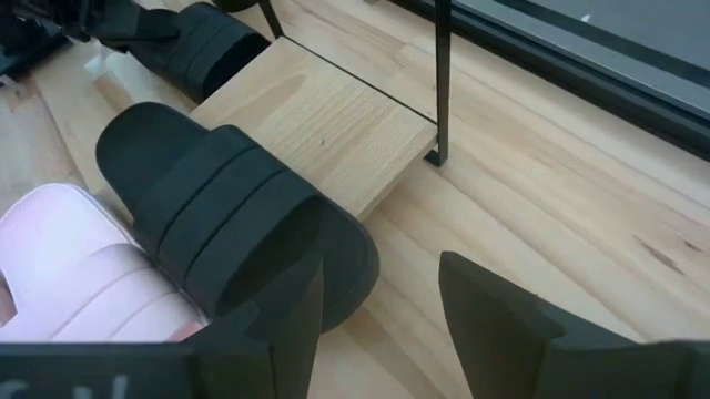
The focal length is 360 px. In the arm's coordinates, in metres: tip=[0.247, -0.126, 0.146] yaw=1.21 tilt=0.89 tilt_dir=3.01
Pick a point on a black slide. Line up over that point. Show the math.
Black slide: at (233, 216)
Going straight down, the gripper lands at: (431, 338)
Offset right in the image: about -0.093 m
Offset up in the image: about 0.051 m
Image right, in the arm's axes = (cos(yaw), sin(yaw)) = (cos(1.21), sin(1.21)) = (0.353, 0.936)
Image up, in the arm's axes = (-sin(yaw), cos(yaw)) = (-0.936, 0.353)
Move = offset right * image right + offset up * image up = -0.093 * (0.353, 0.936) + 0.051 * (-0.936, 0.353) = (-0.081, -0.069) m
Goal = tip + move = (0.247, -0.126) + (-0.081, -0.069) = (0.166, -0.195) m
Distance to move = sqrt((-0.081)^2 + (-0.069)^2) = 0.106 m
Lined up to begin with (within 0.02 m)? 0.106 >= 0.02, so no
